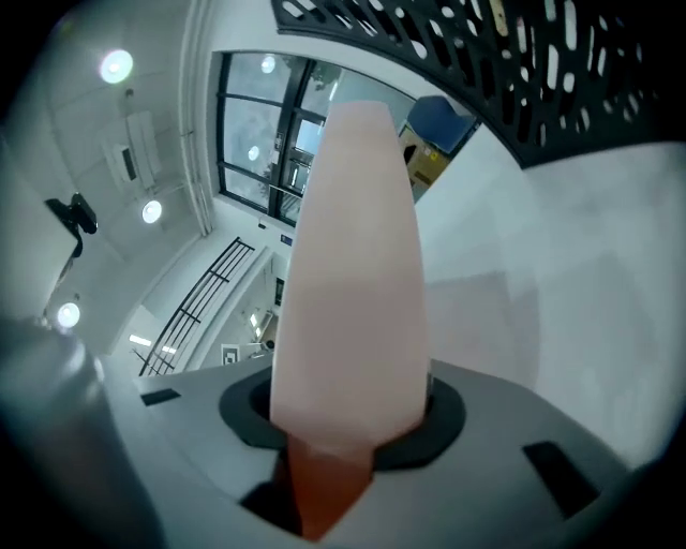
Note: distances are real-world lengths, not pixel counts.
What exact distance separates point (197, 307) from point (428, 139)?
5.334 m

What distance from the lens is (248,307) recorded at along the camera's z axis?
4531 millimetres

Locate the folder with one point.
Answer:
[353, 268]

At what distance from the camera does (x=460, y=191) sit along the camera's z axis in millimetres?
229

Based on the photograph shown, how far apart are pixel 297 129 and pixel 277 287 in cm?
614.7

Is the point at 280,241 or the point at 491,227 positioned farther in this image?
the point at 280,241

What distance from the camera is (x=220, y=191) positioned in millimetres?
3716

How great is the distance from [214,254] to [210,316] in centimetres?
199.3

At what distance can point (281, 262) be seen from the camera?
191.57 inches

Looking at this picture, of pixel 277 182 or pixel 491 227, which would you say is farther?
pixel 277 182

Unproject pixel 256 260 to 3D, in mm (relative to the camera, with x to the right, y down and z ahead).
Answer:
(-2444, -213, 4234)

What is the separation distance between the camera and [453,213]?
23.0 cm

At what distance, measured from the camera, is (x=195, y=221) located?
12.961ft

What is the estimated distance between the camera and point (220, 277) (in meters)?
3.797

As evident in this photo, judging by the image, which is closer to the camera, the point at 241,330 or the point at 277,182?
the point at 277,182

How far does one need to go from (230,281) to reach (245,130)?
3487 mm

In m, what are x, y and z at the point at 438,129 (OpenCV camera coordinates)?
(0.866, -1.260, 1.074)

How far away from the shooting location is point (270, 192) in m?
3.413
